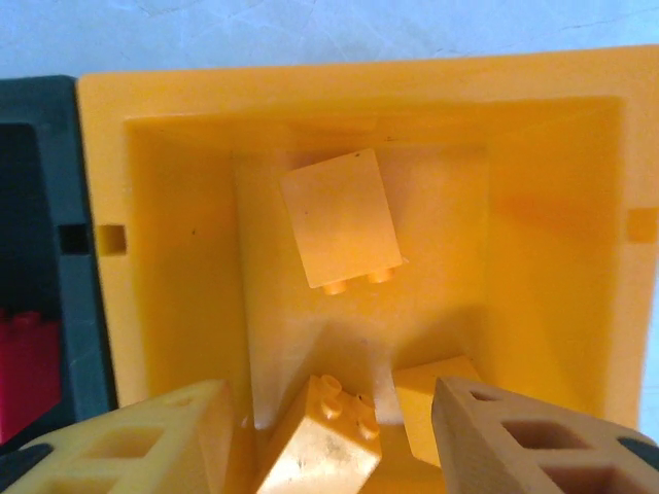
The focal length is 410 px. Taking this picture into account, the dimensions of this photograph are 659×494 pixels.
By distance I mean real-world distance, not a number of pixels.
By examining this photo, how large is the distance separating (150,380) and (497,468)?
0.07 metres

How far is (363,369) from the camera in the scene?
0.554ft

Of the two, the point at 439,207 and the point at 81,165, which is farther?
the point at 439,207

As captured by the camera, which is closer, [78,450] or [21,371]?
[78,450]

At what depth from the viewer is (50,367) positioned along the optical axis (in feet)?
0.57

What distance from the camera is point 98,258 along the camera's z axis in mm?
89

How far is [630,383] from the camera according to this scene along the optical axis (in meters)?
0.09

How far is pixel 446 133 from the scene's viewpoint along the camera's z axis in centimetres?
13.3

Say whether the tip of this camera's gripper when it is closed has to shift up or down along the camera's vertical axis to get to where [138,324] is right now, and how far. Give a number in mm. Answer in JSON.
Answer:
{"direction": "up", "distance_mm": 18}

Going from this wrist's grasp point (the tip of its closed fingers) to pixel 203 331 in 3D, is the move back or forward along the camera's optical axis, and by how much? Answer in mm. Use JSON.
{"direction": "forward", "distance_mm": 30}

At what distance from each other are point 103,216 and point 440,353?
0.438ft

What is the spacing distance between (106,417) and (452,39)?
0.516 ft

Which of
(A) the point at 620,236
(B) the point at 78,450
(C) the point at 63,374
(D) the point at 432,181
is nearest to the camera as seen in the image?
(B) the point at 78,450

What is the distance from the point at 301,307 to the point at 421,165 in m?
0.07

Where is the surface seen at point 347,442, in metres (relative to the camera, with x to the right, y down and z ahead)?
(0.008, 0.067, 0.140)

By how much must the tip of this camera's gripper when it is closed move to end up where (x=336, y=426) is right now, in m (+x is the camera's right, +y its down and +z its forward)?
(0.003, 0.027, 0.049)

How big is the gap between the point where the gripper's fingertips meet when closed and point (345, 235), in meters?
0.05

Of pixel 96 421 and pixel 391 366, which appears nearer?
pixel 96 421

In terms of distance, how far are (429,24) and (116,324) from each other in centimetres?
14.3

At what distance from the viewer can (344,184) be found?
0.13 meters

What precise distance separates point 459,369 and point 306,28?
14.3 cm

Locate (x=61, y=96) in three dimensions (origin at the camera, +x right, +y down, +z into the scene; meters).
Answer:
(-0.055, -0.032, 0.084)

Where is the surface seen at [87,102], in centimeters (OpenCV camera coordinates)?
(-4.9, -3.0, 8.3)

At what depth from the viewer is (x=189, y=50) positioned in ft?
0.51

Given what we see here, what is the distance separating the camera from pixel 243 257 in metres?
0.16

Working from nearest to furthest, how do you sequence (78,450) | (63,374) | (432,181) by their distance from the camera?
(78,450), (432,181), (63,374)

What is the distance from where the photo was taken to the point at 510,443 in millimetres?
62
